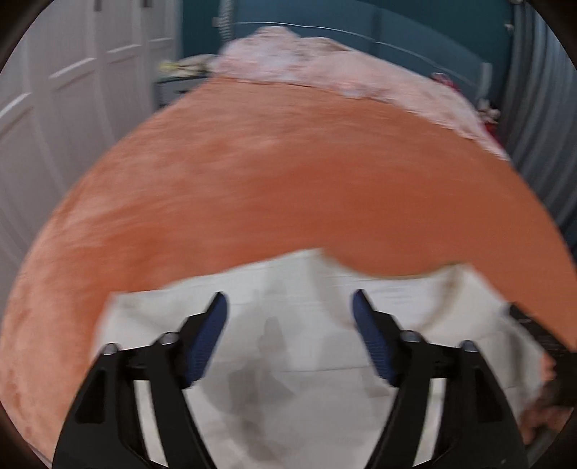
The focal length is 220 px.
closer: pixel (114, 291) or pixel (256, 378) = pixel (256, 378)
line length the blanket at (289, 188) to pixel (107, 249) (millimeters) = 258
